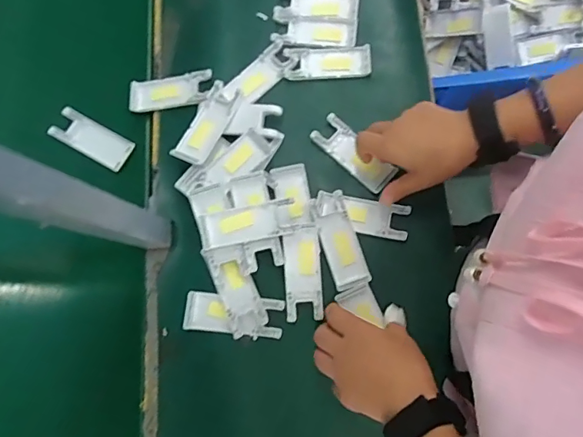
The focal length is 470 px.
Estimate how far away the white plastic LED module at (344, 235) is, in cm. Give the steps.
Edges: (321, 191), (354, 285)
Actual size ≈ 11.1 cm
Size in pixels = √((354 - 321)² + (285 - 191)²) = 100 px
Depth = focal length × actual size / size in pixels = 470 × 11.1 / 100 = 52.2 cm
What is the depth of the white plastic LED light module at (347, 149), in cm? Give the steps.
Edges: (312, 131), (382, 191)
Actual size ≈ 10.8 cm
Size in pixels = √((382 - 312)² + (191 - 131)²) = 92 px
Depth = focal length × actual size / size in pixels = 470 × 10.8 / 92 = 55.2 cm
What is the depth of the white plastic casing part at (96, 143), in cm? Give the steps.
Edges: (54, 125), (124, 165)
Actual size ≈ 10.2 cm
Size in pixels = √((124 - 54)² + (165 - 125)²) = 81 px
Depth = focal length × actual size / size in pixels = 470 × 10.2 / 81 = 59.2 cm
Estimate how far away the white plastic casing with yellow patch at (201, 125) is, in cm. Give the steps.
Edges: (222, 84), (177, 158)
Actual size ≈ 10.1 cm
Size in pixels = √((222 - 177)² + (158 - 84)²) = 87 px
Depth = focal length × actual size / size in pixels = 470 × 10.1 / 87 = 54.6 cm
